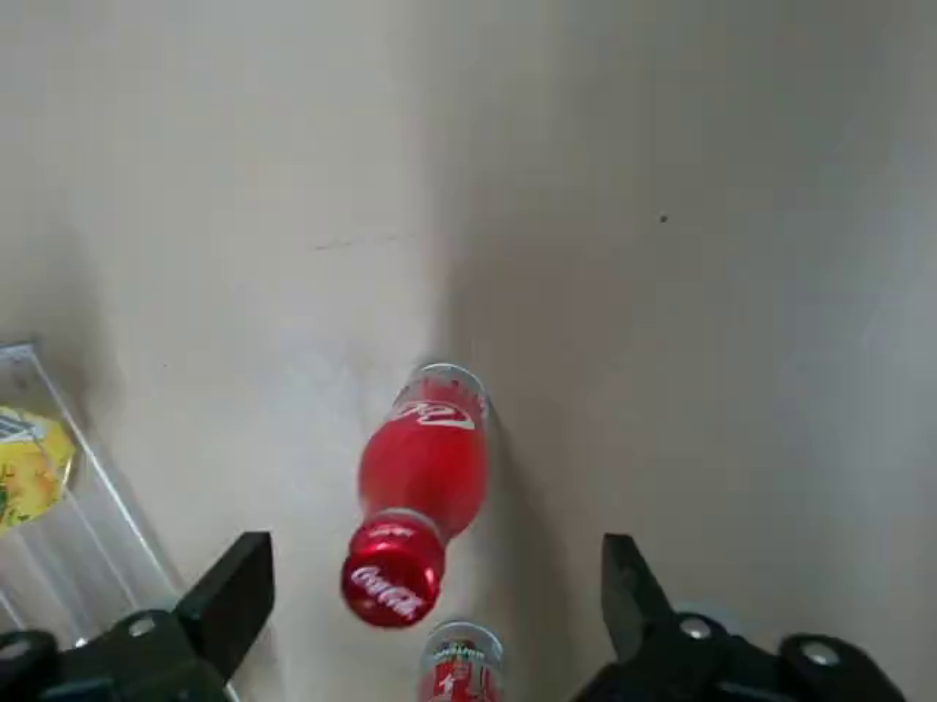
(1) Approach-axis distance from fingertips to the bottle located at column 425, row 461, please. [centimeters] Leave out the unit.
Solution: 5.1
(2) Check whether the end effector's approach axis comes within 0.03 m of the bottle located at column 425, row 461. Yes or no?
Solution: Yes
